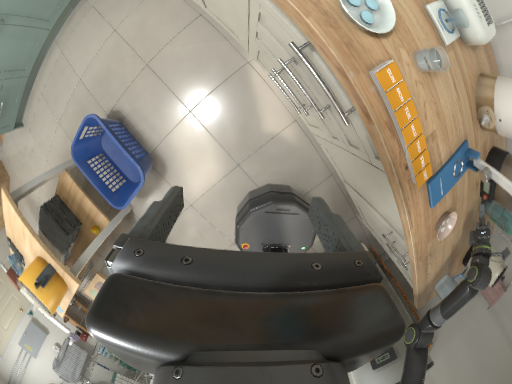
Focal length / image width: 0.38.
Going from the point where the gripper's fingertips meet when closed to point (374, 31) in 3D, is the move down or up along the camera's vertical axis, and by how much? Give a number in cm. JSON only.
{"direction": "up", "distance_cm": 22.8}

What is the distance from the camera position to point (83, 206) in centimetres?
98.9

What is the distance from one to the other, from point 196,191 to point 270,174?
51.1 centimetres

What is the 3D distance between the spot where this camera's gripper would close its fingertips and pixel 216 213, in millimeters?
1229

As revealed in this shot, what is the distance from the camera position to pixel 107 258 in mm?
68

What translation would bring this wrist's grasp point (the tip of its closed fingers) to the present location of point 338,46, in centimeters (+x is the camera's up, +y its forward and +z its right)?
(20.8, 3.2, 12.0)

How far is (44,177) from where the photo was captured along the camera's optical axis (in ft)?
2.211

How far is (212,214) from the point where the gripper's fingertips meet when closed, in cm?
124.0

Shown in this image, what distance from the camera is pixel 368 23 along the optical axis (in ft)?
0.548

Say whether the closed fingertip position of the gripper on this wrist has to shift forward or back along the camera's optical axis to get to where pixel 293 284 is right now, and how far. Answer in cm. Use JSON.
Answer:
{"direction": "back", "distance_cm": 10.2}

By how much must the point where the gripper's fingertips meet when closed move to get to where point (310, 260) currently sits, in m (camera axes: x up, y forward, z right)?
(-0.020, -0.090, 0.029)

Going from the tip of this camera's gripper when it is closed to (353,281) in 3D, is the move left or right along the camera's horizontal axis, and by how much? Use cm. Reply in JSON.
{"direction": "right", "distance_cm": 4.5}

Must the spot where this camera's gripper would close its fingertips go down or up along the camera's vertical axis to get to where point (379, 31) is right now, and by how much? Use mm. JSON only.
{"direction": "up", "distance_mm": 232}

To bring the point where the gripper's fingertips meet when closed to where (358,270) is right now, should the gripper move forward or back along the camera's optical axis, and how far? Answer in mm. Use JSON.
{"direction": "back", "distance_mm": 95}

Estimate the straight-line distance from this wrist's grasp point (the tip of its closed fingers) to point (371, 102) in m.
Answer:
0.236

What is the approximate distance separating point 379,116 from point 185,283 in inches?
12.41

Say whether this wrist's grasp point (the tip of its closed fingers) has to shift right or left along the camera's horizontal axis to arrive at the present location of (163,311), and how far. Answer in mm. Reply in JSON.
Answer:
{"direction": "left", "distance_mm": 20}

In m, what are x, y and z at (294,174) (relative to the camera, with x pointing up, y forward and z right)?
(0.115, 1.250, 0.253)

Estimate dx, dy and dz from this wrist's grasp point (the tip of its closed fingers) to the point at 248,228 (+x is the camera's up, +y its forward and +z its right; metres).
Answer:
(-0.202, 0.938, -0.036)

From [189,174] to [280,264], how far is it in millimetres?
1241
